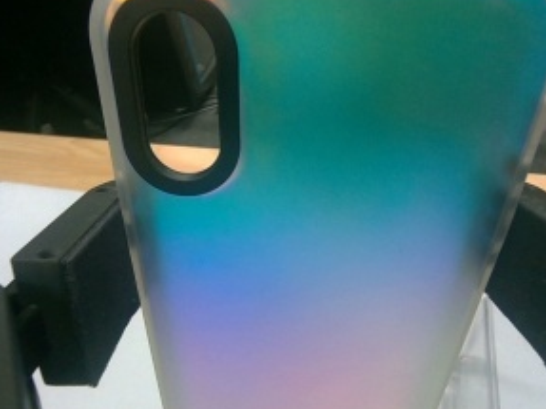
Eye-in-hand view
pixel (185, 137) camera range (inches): 62.1
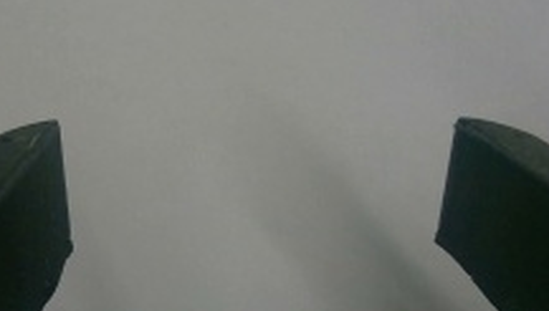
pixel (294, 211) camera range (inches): 6.0
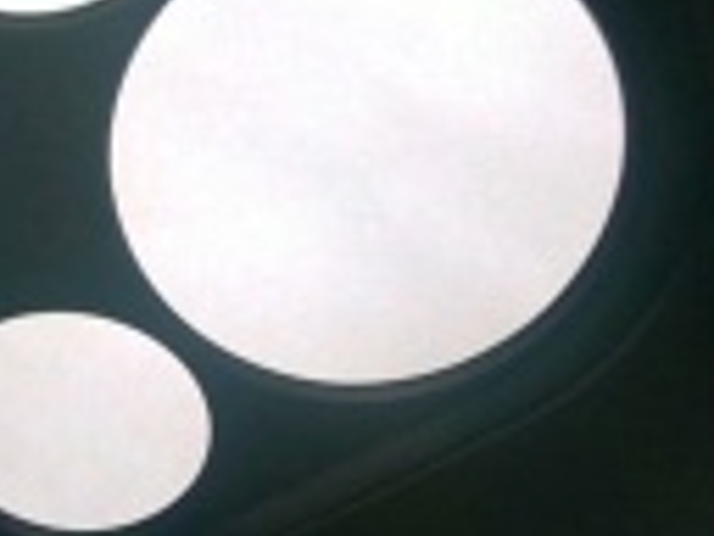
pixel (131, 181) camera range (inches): 10.0
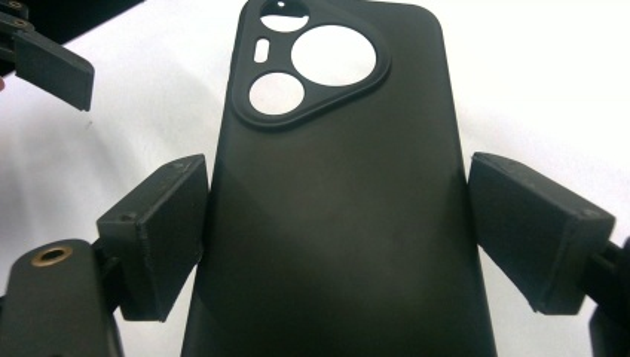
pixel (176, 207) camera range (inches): 2.9
